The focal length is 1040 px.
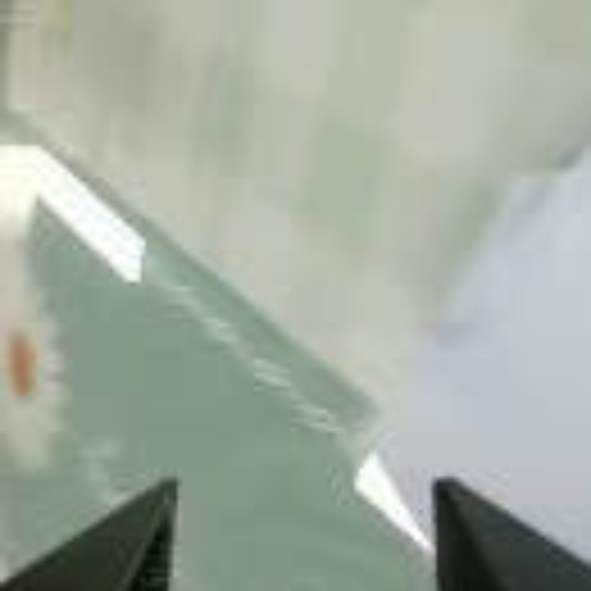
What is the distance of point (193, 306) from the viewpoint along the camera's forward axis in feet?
1.404

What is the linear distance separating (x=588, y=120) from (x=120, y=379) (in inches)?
11.87

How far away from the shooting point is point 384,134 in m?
0.316

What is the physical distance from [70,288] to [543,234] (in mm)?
328

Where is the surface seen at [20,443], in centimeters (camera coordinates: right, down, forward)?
(-16.7, 9.0, 63.2)

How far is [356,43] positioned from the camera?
323 mm

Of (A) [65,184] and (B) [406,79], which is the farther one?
(A) [65,184]

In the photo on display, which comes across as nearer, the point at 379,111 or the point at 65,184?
the point at 379,111

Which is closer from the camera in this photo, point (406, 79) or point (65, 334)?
point (406, 79)

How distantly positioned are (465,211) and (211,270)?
14.8 centimetres

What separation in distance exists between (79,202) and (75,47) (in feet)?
0.247

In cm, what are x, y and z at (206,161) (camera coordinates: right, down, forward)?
(-3.5, -5.3, 41.0)

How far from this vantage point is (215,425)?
0.419 metres

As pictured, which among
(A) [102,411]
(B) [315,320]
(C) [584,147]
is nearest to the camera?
(C) [584,147]

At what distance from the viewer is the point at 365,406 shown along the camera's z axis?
0.334m

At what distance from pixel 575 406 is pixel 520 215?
0.168 ft

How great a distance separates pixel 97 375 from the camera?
0.519 m

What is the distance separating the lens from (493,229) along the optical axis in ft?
0.918

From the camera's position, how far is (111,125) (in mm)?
480

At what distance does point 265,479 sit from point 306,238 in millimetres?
96

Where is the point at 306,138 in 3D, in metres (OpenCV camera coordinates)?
(0.004, -0.053, 0.351)

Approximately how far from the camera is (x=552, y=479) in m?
0.270

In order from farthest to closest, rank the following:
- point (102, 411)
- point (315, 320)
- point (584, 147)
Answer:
point (102, 411) → point (315, 320) → point (584, 147)
